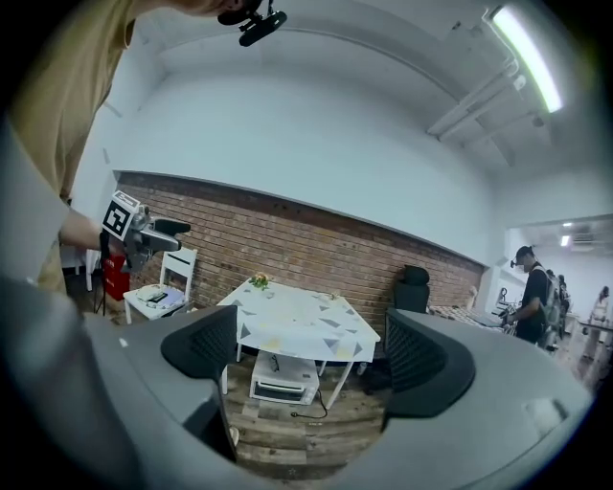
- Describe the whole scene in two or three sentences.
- A wide-angle view from between two dark gripper fingers shows a large room with a wood-look floor, a brick lower wall and a white upper wall. A table with a white patterned cover stands in the middle, with a white chair to its left and a black chair to its right. Someone in a yellowish top holds another gripper at the left, and more people are in the background at the right.
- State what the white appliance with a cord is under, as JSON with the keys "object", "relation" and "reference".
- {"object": "white appliance", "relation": "under", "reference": "table with a white patterned cover"}
- Which of these two is further from the camera: point [242, 244], point [294, 328]?
- That's point [242, 244].
- Measure how far point [403, 230] and the table seen at [335, 335] are from each other. In mm, please. No need to be exact.
- That's roughly 1008 mm.
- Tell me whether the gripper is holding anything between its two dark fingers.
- No, nothing is held.
- Find the distance between the table seen at [335, 335] and the camera. In mm, please. No need to be exact.
- The depth is 566 mm.
